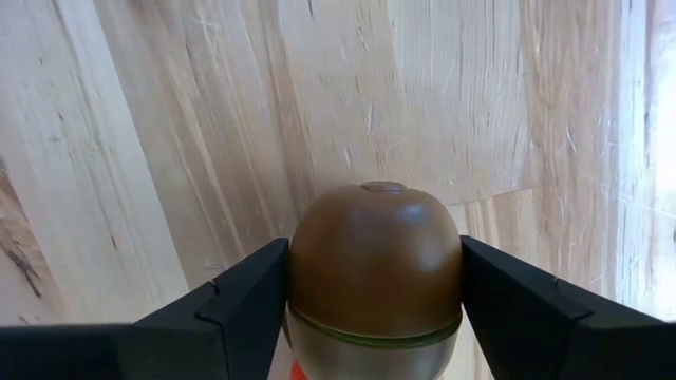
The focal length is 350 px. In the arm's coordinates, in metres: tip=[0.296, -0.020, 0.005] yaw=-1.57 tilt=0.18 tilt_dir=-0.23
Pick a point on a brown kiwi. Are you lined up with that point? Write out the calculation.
Brown kiwi: pixel (376, 268)
Going straight down, the gripper lands at: (377, 249)
Gap right in the image ≈ -0.004 m
Gap up in the image ≈ 0.005 m, ignoring height (the point only appears below the landing spot because of the viewpoint)
Image right, in the arm's axes = (cos(yaw), sin(yaw)) = (cos(-1.57), sin(-1.57)) = (0.001, -1.000)
Image up, in the arm's axes = (-sin(yaw), cos(yaw)) = (1.000, 0.001)
Move = gap right · image right + gap up · image up = -0.004 · (0.001, -1.000) + 0.005 · (1.000, 0.001) = (0.005, 0.004) m
New position = tip + move = (0.296, -0.020) + (0.005, 0.004) = (0.301, -0.016) m
Distance to move = √(0.005² + 0.004²) = 0.006 m
Lined up (within 0.02 m)? 0.006 < 0.02, so yes
